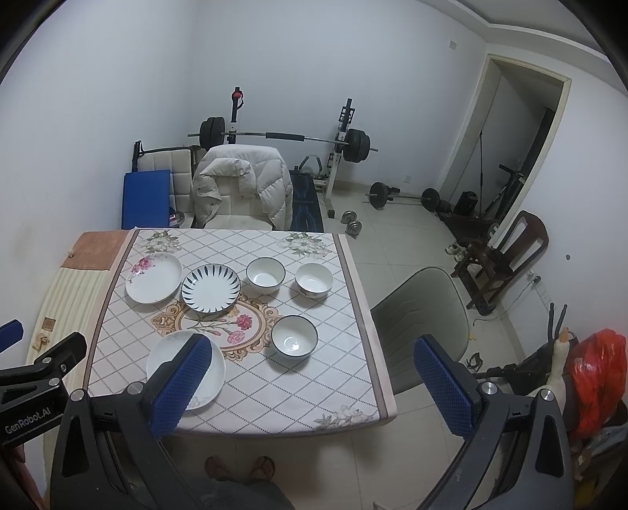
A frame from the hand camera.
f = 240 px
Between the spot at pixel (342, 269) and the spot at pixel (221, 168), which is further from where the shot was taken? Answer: spot at pixel (221, 168)
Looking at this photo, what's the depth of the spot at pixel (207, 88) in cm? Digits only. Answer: 159.0
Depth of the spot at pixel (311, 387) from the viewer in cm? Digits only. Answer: 53.8
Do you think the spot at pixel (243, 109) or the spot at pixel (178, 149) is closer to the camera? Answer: spot at pixel (178, 149)
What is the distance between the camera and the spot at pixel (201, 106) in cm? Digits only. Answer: 169.6
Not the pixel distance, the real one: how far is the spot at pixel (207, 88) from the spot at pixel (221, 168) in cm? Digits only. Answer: 124.8
